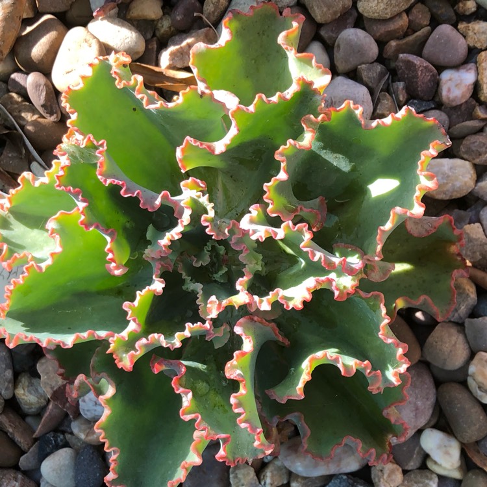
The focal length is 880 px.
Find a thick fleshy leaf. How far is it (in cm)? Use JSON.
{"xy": [358, 176], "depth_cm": 47.8}
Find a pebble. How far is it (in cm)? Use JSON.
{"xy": [319, 466], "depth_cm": 55.8}
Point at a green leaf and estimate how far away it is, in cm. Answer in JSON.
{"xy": [421, 267], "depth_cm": 52.7}
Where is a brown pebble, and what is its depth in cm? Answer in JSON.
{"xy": [43, 96], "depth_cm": 60.2}
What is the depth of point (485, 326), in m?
0.558
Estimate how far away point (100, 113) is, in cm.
48.1
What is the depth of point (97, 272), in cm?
47.9
